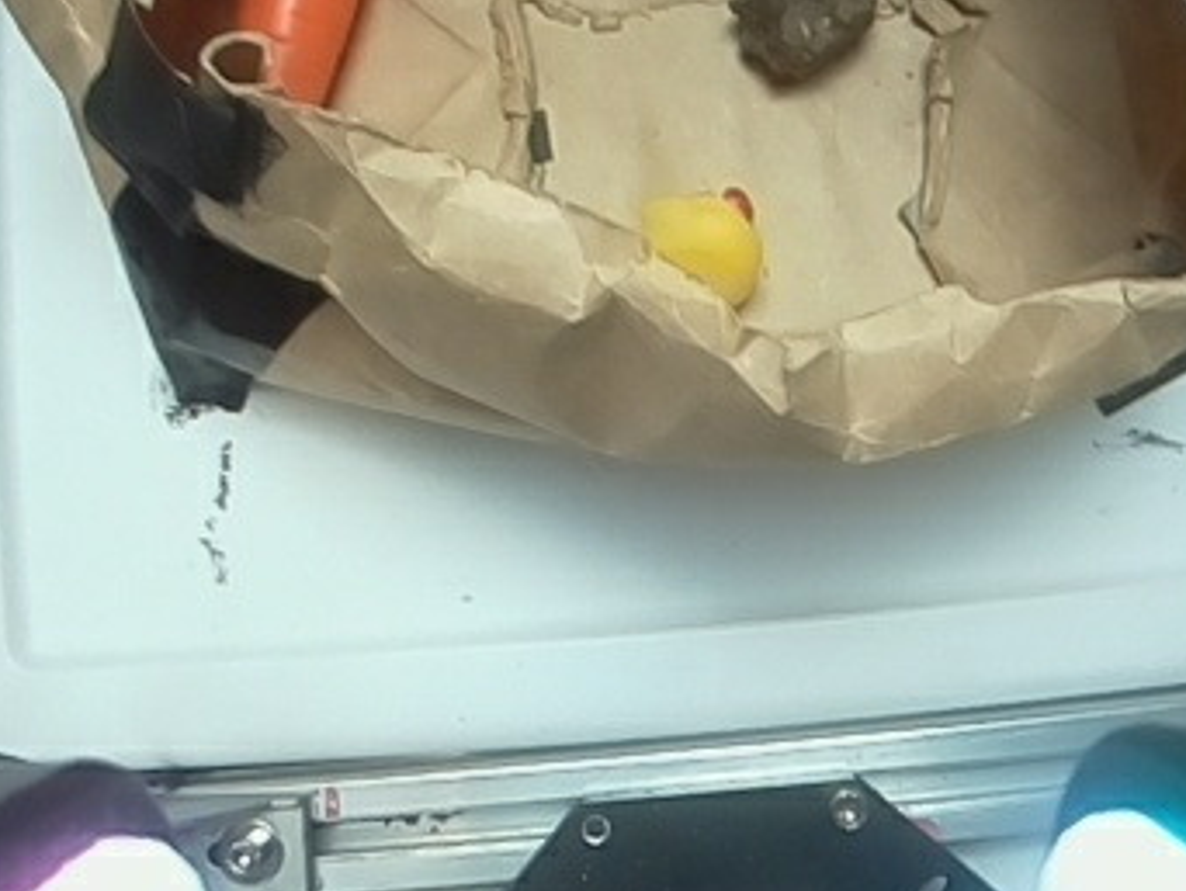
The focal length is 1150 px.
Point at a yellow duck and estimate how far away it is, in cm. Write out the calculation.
Position in the image: (698, 230)
Edge pixels: (662, 199), (760, 264)
Apparent span = √((760 − 662)² + (264 − 199)²) = 118 px
True span ≈ 2.8 cm
Distance = focal length × true span / apparent span = 1150 × 2.8 / 118 = 27.3 cm
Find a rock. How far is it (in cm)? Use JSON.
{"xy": [806, 12], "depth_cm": 28.9}
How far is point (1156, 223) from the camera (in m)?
0.285
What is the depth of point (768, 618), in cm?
28.8
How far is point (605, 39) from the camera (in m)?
0.303
